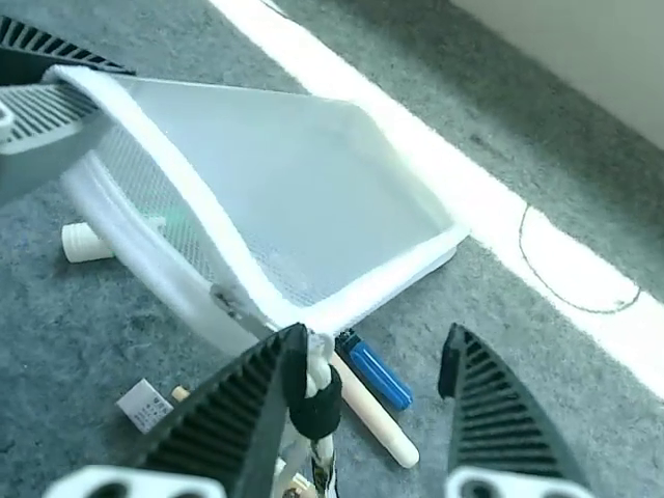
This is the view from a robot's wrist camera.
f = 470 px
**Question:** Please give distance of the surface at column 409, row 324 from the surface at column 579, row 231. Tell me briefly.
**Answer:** Just about 15.8 cm.

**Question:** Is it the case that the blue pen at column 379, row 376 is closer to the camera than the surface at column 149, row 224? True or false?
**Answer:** False

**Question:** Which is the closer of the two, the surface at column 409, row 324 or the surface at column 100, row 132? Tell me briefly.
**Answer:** the surface at column 100, row 132

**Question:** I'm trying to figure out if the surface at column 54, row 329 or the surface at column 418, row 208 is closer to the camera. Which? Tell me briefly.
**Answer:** The surface at column 54, row 329, it seems.

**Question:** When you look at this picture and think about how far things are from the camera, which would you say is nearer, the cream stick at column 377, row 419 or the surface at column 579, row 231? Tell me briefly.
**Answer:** It looks like the cream stick at column 377, row 419 is nearer.

